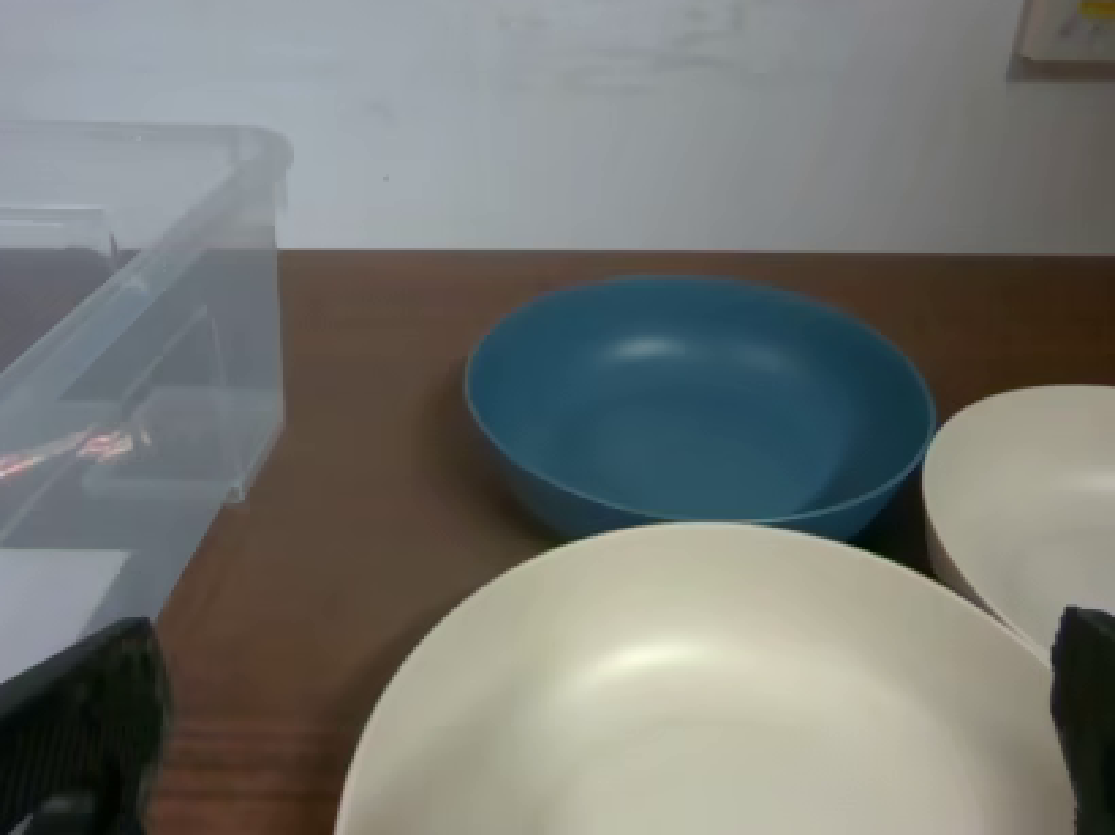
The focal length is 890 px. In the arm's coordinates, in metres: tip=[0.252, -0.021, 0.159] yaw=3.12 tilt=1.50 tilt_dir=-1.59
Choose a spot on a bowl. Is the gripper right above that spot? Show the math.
Bowl: pixel (686, 398)
Where the gripper would land: below the picture
Gap right in the picture ≈ 0.052 m
Gap up in the picture ≈ 0.316 m
Picture right, in the arm's axes = (cos(yaw), sin(yaw)) = (cos(3.12), sin(3.12)) = (-1.000, 0.022)
Picture up, in the arm's axes = (-sin(yaw), cos(yaw)) = (-0.022, -1.000)
Move = gap right × picture right + gap up × picture up = 0.052 × (-1.000, 0.022) + 0.316 × (-0.022, -1.000) = (-0.059, -0.315) m
Goal = tip + move = (0.252, -0.021) + (-0.059, -0.315) = (0.193, -0.336) m
Distance to move = √((-0.059)² + (-0.315)²) = 0.320 m
Lined up (within 0.02 m)? 0.320 ≥ 0.02, so no
